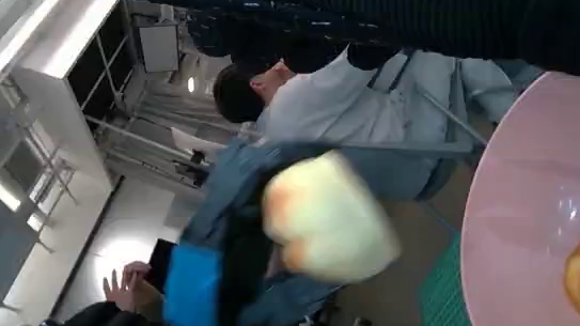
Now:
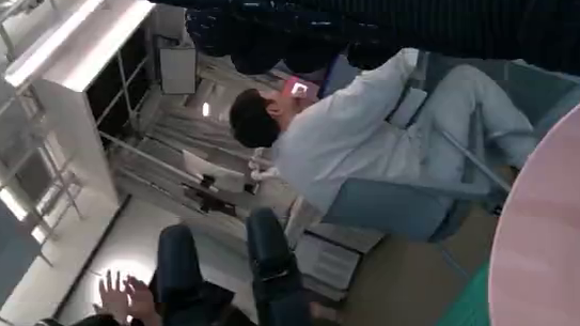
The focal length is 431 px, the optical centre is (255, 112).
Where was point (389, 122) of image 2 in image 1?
[371, 87]
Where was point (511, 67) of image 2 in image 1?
hidden
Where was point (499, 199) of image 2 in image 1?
[481, 155]
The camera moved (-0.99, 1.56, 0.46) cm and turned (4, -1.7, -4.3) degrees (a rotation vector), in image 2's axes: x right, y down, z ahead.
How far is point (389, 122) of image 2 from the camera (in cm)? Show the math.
Same point in image 1: (371, 87)
Lens distortion: small
Without the rotation = (371, 87) rotated by (-4, 1.7, 4.3) degrees = (385, 126)
Parallax in x = 385 - 389 = -4 px, too small to triangulate
Depth by eye ≈ 148.7 cm
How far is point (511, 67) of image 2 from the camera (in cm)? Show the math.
Same point in image 1: hidden, so can't triangulate
Depth by eye ≈ 153.2 cm
